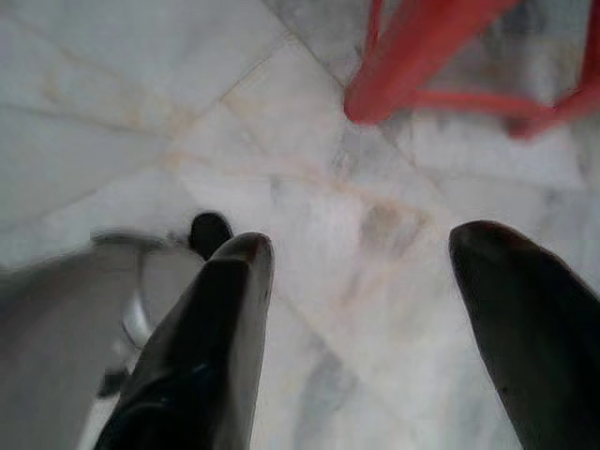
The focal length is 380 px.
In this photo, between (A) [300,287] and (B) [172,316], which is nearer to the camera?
(B) [172,316]

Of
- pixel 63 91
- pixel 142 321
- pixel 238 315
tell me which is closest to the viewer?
pixel 238 315

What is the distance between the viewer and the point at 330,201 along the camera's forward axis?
65.0 cm

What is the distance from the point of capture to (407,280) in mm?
656

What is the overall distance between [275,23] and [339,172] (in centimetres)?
27.4

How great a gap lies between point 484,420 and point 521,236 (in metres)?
0.734

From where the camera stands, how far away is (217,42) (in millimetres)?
639

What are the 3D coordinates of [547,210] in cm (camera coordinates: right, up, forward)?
(43.4, 2.0, 66.4)

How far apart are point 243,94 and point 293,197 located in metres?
0.194

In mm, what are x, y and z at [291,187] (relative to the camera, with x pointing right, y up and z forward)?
(-15, 59, 648)

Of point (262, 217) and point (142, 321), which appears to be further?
point (262, 217)

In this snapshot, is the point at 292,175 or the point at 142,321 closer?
the point at 142,321

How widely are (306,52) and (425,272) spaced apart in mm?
429

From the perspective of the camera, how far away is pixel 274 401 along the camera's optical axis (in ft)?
2.151

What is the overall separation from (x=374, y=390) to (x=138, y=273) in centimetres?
53.7

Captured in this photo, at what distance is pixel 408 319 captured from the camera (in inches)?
25.89

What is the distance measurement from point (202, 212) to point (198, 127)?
0.144 m

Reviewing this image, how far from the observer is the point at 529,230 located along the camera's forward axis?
2.179 ft

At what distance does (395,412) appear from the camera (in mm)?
663

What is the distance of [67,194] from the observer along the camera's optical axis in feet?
2.096

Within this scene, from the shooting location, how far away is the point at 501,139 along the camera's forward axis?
656mm

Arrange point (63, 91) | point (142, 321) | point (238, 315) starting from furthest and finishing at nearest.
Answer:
point (63, 91)
point (142, 321)
point (238, 315)

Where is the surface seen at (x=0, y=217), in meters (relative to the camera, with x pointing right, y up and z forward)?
(-0.505, 0.008, 0.639)
